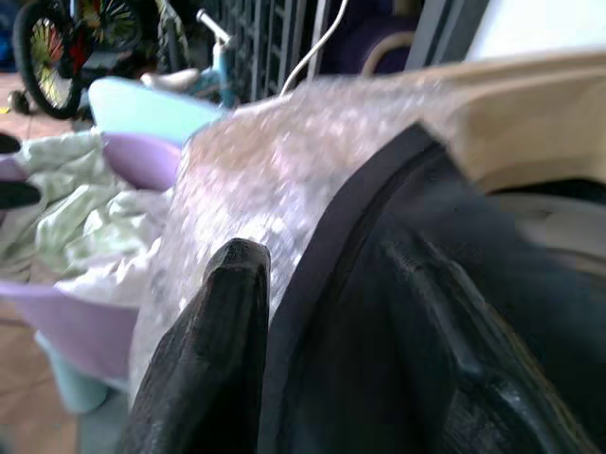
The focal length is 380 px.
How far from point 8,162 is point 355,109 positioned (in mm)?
594

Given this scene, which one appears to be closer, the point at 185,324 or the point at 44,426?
the point at 185,324

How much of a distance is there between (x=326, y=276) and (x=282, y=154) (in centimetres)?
7.0

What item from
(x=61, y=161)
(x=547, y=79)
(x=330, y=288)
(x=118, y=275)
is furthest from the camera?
(x=61, y=161)

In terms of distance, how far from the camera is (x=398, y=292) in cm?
8.5

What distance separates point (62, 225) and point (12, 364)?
643 millimetres

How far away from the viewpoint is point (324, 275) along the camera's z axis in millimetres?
107

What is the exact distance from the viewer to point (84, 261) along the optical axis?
19.10 inches

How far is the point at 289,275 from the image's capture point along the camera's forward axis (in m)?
0.121

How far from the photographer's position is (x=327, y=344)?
10.0cm

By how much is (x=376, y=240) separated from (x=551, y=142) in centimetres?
25.7

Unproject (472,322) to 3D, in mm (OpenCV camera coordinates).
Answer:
(28, 17, 64)

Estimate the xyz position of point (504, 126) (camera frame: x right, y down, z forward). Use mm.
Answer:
(139, -68, 266)

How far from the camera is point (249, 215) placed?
0.467ft

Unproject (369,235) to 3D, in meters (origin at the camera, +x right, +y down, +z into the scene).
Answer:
(0.019, 0.004, 0.112)

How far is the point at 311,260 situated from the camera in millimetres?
110

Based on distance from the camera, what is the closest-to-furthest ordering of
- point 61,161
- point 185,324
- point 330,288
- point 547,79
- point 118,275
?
point 185,324 → point 330,288 → point 547,79 → point 118,275 → point 61,161

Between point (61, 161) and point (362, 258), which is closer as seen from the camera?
point (362, 258)

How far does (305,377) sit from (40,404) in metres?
1.065

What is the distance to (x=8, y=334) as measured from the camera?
967 millimetres

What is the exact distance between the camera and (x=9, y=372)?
2.998 feet

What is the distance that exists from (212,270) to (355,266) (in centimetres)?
4.2
